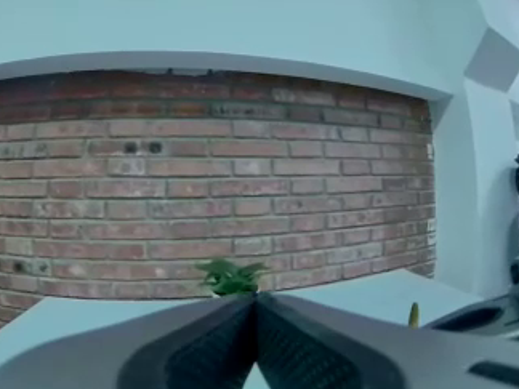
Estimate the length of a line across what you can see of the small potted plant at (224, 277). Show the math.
Real size ≈ 12.0 cm
Endpoints: (204, 277), (258, 277)
Apparent size = 258 - 204 = 54 px
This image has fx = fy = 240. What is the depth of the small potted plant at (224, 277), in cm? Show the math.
Depth = focal length * real size / apparent size = 240 * 12.0 / 54 = 53.3 cm
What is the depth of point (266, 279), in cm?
69.5
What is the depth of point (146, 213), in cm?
63.0
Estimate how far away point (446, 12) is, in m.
0.724
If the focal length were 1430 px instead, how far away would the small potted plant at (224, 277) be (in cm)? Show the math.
Depth = focal length * real size / apparent size = 1430 * 12.0 / 54 = 317.8 cm
